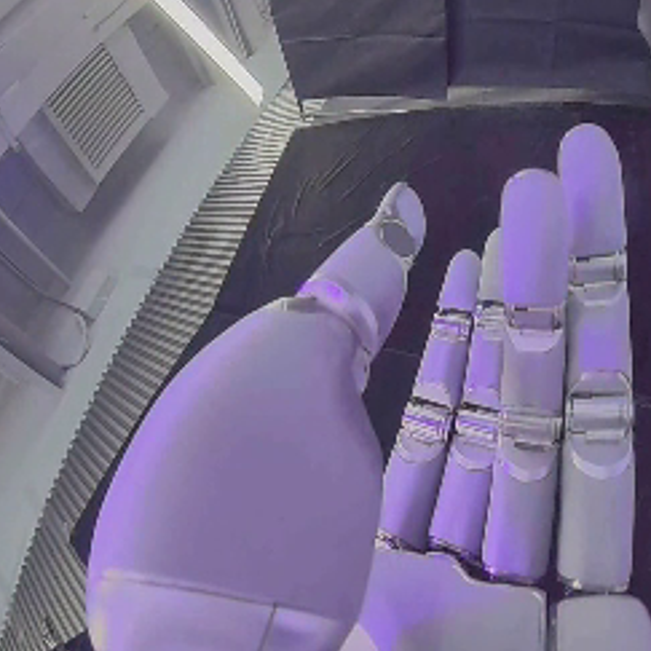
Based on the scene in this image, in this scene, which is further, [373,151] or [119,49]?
[119,49]

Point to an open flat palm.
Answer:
(483, 499)

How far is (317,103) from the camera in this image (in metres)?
1.648

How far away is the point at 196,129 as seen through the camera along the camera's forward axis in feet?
7.136

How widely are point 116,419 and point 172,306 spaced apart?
404mm

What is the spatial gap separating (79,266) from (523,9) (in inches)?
91.74

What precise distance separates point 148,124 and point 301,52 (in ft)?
4.244

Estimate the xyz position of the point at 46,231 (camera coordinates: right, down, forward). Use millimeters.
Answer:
(-1576, -427, 1703)

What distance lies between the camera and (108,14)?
162.3 centimetres

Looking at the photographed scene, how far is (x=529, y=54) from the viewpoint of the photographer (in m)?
0.913

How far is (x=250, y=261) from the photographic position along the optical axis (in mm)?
1236

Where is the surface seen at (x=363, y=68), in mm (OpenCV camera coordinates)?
(134, -797, 1273)

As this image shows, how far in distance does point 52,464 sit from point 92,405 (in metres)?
0.277

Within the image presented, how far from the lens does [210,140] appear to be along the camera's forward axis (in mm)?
2043

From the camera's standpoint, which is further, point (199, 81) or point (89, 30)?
point (199, 81)

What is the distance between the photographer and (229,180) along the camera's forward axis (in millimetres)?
1668

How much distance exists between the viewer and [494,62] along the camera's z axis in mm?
998
